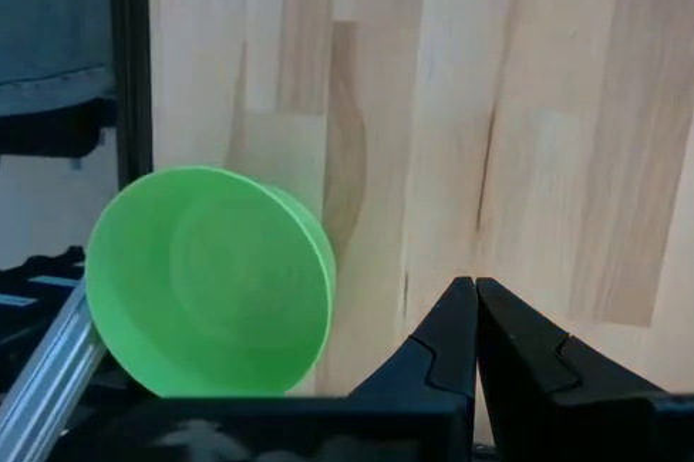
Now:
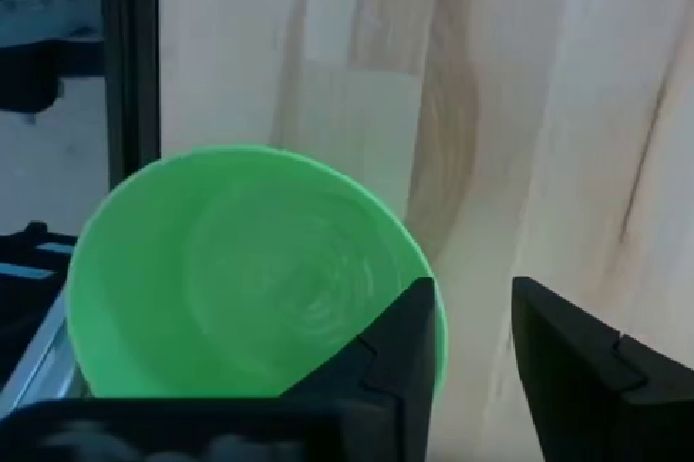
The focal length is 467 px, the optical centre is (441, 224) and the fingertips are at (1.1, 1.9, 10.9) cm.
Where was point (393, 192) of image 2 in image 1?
[313, 199]
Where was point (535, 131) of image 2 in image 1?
[407, 151]
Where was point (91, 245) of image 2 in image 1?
[99, 247]
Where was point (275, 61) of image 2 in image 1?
[227, 113]
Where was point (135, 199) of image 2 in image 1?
[129, 208]
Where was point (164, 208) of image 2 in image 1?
[152, 216]
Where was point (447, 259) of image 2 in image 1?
[354, 247]
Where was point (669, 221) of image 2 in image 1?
[511, 212]
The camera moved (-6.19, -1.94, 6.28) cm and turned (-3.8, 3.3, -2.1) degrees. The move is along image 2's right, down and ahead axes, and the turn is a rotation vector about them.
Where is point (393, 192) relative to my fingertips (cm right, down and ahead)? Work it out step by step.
Same point in image 1: (313, 199)
Lens distortion: small
Without the rotation = (313, 199) rotated by (3.8, -3.3, 2.1) degrees = (284, 162)
Parallax in x = 284 − 393 = -109 px
Pixels from centre = 284 − 441 = -157 px
Depth = (focal length × move right − pixels from centre × move ahead) ÷ parallax = (467 × (-6.19) − (-157) × 6.28) ÷ (-109) = (-2890.73 − (-985.96)) ÷ (-109) = -1904.77 ÷ (-109) = 17.5 cm
Right of the camera = (x − centre x) × depth ÷ focal length = (393 − 441) × 17.5 ÷ 467 = -1.8 cm
Down from the camera = (y − centre y) × depth ÷ focal length = (192 − 224) × 17.5 ÷ 467 = -1.2 cm
From the fingertips = (right, down, depth) − fingertips = (-1.8, -1.2, 17.5) − (1.1, 1.9, 10.9) = (-2.9, -3.1, 6.6) cm
Is that point where the fingertips would close? no
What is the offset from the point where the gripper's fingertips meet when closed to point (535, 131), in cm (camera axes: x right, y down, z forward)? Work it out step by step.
Same point in image 1: (407, 151)
Lens distortion: small
Without the rotation = (407, 151) rotated by (3.8, -3.3, 2.1) degrees = (383, 117)
Parallax in x = 383 − 535 = -152 px
Pixels from centre = 383 − 441 = -58 px
Depth = (focal length × move right − pixels from centre × move ahead) ÷ parallax = (467 × (-6.19) − (-58) × 6.28) ÷ (-152) = (-2890.73 − (-364.24)) ÷ (-152) = -2526.49 ÷ (-152) = 16.6 cm
Right of the camera = (x − centre x) × depth ÷ focal length = (535 − 441) × 16.6 ÷ 467 = 3.3 cm
Down from the camera = (y − centre y) × depth ÷ focal length = (131 − 224) × 16.6 ÷ 467 = -3.3 cm
From the fingertips = (right, down, depth) − fingertips = (3.3, -3.3, 16.6) − (1.1, 1.9, 10.9) = (2.2, -5.2, 5.7) cm
Is that point where the fingertips would close? no
